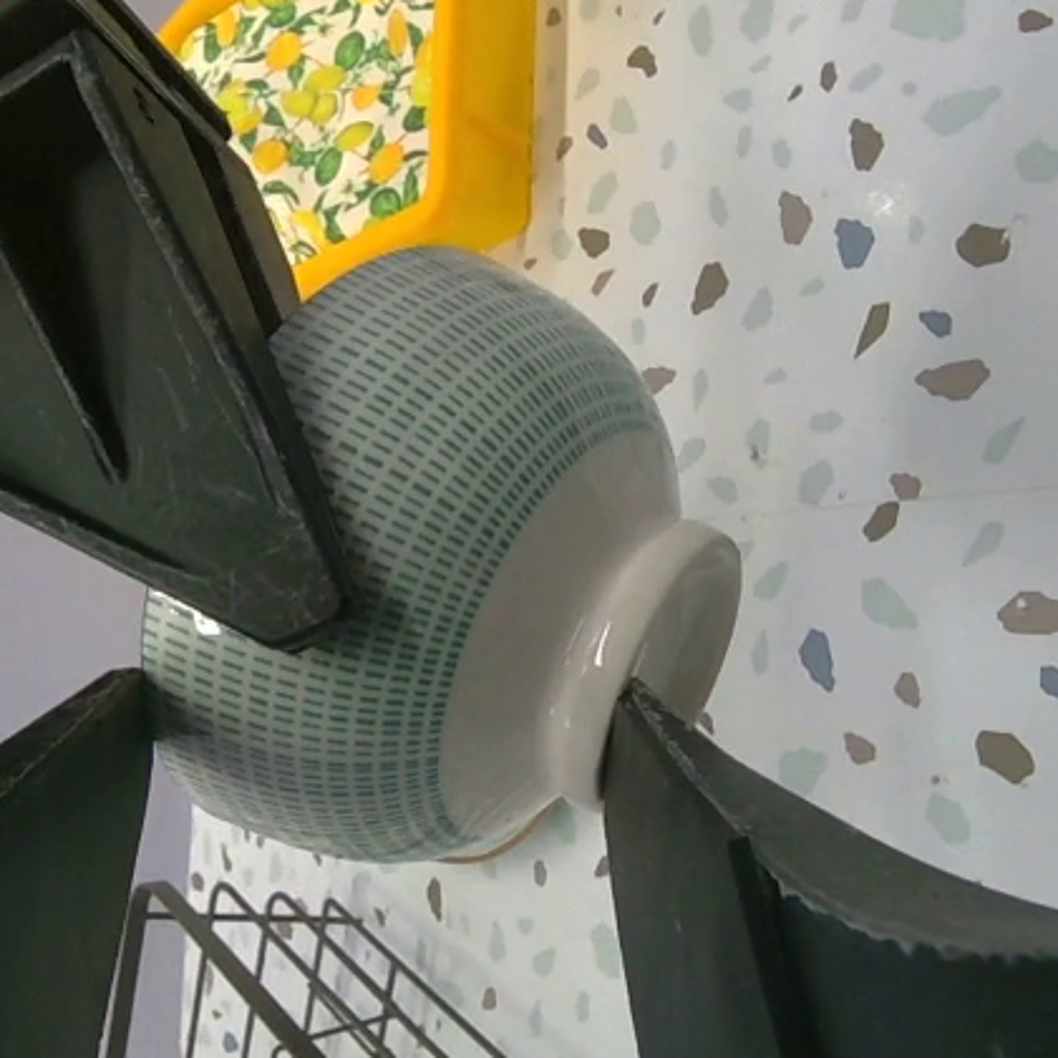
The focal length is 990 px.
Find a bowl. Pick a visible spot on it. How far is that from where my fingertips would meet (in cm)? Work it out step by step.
Where the fingertips would meet: pixel (377, 697), depth: about 14.8 cm
Bowl: pixel (484, 437), depth: about 12.9 cm
Ahead = object depth - fingertip depth = 12.9 - 14.8 = -1.9 cm
Right of the fingertips: about 1.5 cm
Down from the fingertips: about -3.7 cm
Total distance = sqrt(ahead^2 + right^2 + down^2) = sqrt((-1.9)^2 + 1.5^2 + (-3.7)^2) = 4.4 cm
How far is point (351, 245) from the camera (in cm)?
44.6
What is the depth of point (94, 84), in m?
0.118
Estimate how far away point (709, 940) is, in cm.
8.9
